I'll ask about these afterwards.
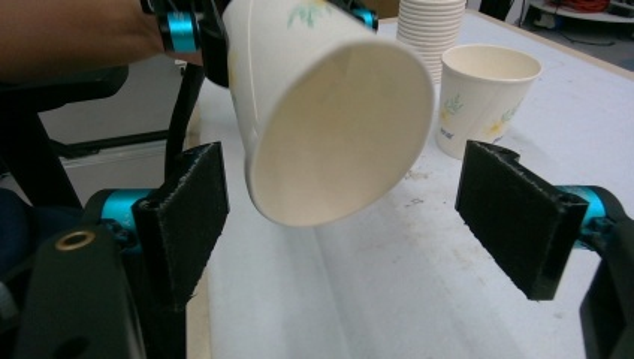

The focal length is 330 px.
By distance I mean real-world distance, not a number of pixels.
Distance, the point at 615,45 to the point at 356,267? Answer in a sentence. Taking depth into account, the point at 615,45 and the point at 356,267 are 279.3 cm apart.
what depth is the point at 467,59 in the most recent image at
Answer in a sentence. Measured from the camera, the point at 467,59 in the most recent image is 28.1 cm away.
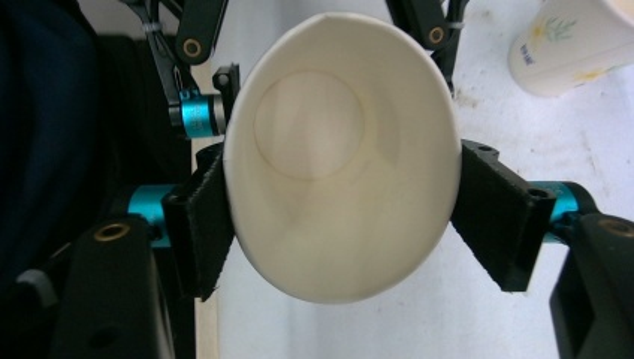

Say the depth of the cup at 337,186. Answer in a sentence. The cup at 337,186 has a depth from the camera of 13.4 cm.
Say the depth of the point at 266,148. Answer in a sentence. Looking through the camera, the point at 266,148 is about 13.2 cm away.
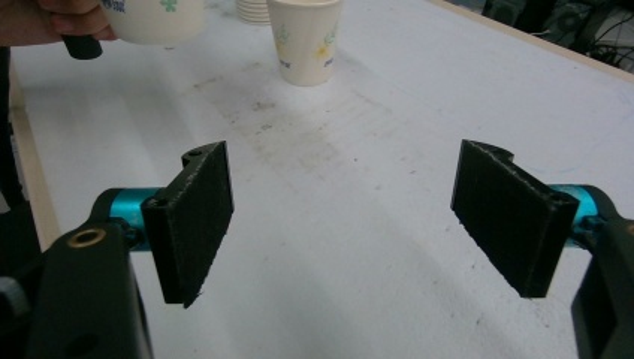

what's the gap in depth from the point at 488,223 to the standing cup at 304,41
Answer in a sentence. Behind the point at 488,223, at a greater camera distance, sits the standing cup at 304,41, by 19.1 cm.
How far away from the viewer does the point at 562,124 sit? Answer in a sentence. Measured from the camera, the point at 562,124 is 28.9 cm away.
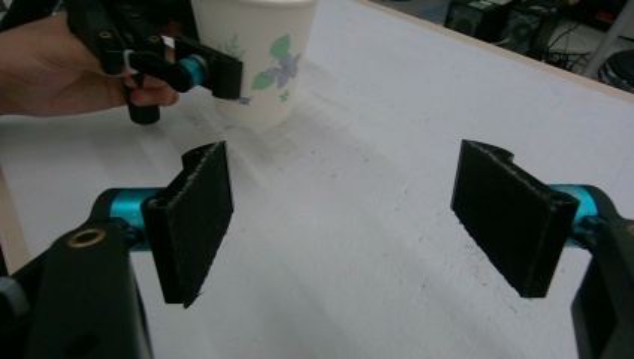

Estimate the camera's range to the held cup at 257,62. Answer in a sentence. The range from the camera to the held cup at 257,62 is 20.0 cm.
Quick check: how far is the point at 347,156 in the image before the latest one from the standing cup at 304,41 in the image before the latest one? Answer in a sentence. The point at 347,156 in the image before the latest one and the standing cup at 304,41 in the image before the latest one sit about 11.2 cm from each other.
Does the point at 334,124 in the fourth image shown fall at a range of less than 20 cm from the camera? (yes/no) no
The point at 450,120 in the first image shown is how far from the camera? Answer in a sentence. The point at 450,120 in the first image shown lies at roughly 27.5 cm from the camera.
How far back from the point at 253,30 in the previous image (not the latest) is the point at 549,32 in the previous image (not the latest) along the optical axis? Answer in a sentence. Depth-wise, the point at 549,32 in the previous image (not the latest) exceeds the point at 253,30 in the previous image (not the latest) by 99.2 cm.
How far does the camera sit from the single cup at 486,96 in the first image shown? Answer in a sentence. The single cup at 486,96 in the first image shown has a depth from the camera of 24.2 cm.
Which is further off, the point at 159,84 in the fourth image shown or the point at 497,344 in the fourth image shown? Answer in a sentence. Given the point at 159,84 in the fourth image shown and the point at 497,344 in the fourth image shown, the farther one from the lens is the point at 159,84 in the fourth image shown.
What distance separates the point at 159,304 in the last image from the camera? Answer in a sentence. Along the camera's viewing axis, the point at 159,304 in the last image is 18.2 cm out.
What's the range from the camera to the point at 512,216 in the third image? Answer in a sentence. The distance from the camera to the point at 512,216 in the third image is 8.4 cm.
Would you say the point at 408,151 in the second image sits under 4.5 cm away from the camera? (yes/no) no
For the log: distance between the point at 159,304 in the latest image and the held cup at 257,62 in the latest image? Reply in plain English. Straight-line distance, the point at 159,304 in the latest image to the held cup at 257,62 in the latest image: 15.3 cm.
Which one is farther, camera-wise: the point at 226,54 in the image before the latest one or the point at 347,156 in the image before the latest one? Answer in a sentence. Between the point at 226,54 in the image before the latest one and the point at 347,156 in the image before the latest one, the object deeper in the scene is the point at 226,54 in the image before the latest one.
